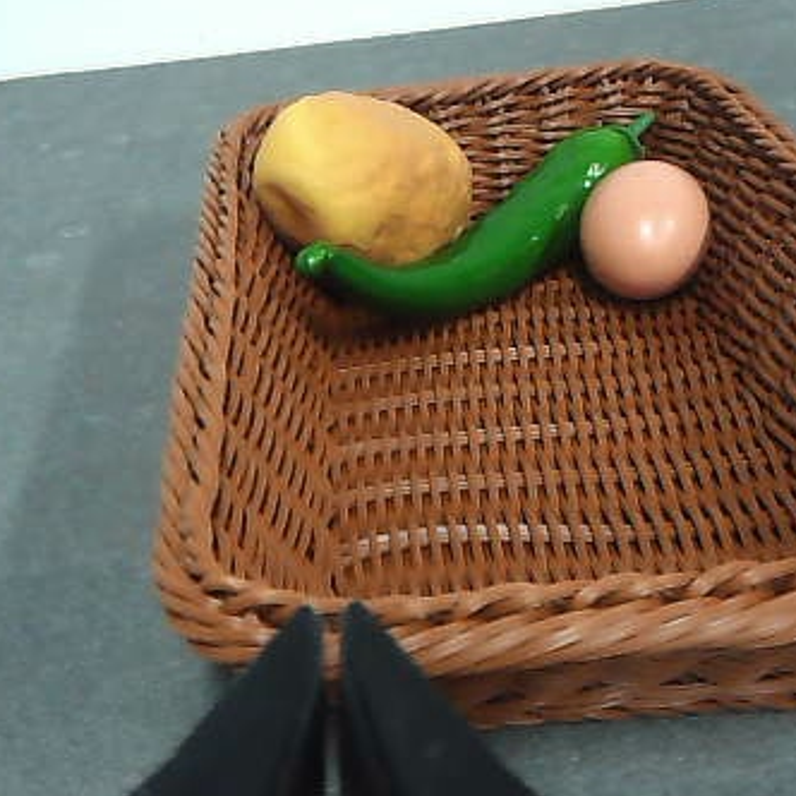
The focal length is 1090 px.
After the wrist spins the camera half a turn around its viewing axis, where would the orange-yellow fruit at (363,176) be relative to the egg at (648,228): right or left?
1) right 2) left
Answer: 1)
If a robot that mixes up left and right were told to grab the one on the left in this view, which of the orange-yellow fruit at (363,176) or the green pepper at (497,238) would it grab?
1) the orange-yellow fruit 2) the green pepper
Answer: 2)
